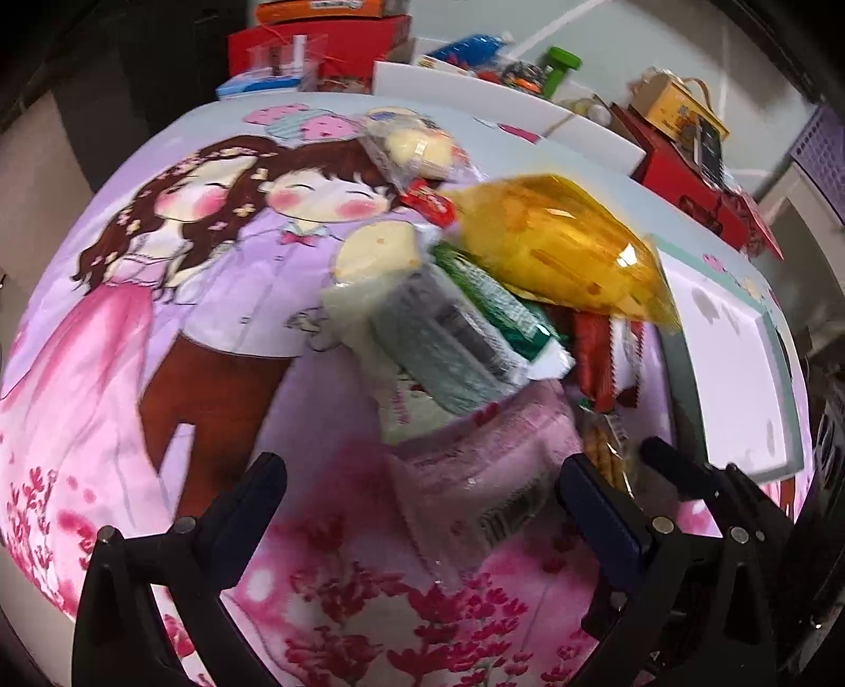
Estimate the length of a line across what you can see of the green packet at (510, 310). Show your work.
Real size ≈ 5.0 cm
Endpoints: (453, 246), (543, 347)
Size in the image = √((543 − 453)² + (347 − 246)²) = 135 px
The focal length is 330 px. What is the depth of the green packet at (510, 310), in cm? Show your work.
Distance from the camera = focal length × real size ÷ size in the image = 330 × 5.0 ÷ 135 = 12.2 cm
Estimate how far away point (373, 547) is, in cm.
13.1
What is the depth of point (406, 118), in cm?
19.3
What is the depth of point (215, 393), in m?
0.145
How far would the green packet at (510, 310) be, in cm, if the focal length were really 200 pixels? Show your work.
Distance from the camera = focal length × real size ÷ size in the image = 200 × 5.0 ÷ 135 = 7.4 cm
